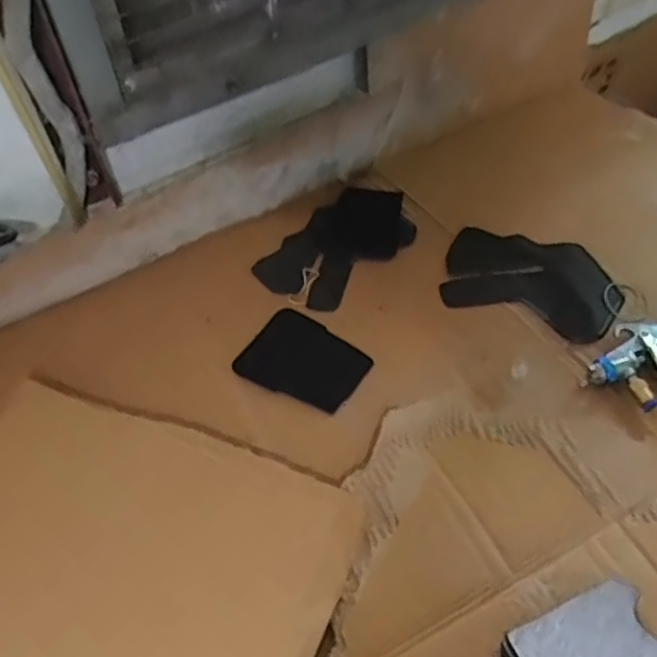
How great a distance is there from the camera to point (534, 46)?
970 millimetres

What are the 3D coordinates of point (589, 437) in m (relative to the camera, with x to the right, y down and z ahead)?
(0.243, 0.102, 0.613)

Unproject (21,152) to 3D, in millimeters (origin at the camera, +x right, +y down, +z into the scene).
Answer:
(-314, -180, 673)

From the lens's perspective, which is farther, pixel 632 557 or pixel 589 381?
pixel 589 381

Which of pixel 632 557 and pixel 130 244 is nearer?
pixel 632 557

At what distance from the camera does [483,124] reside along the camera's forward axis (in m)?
0.921

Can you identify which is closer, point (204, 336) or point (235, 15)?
point (235, 15)

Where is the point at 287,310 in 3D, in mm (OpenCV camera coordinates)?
(-46, -21, 731)

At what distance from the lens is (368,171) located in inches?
34.24

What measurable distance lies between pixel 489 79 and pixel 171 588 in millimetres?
866

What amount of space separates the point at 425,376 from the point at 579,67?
0.616m

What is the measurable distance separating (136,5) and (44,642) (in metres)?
0.554

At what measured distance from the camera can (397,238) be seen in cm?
78.6

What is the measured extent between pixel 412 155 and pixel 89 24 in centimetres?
53.2

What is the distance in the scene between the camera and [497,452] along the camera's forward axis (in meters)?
0.605

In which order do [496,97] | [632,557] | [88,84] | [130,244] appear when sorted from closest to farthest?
[632,557] → [88,84] → [130,244] → [496,97]

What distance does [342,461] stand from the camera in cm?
62.0

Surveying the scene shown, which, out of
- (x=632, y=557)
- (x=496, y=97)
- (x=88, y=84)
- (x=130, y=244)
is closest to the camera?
(x=632, y=557)

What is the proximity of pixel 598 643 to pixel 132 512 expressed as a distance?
1.309ft

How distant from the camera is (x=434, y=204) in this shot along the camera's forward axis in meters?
0.994

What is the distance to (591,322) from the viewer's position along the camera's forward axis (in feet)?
2.268

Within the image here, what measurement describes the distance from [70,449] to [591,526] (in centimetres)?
47.0

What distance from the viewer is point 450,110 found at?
0.929m
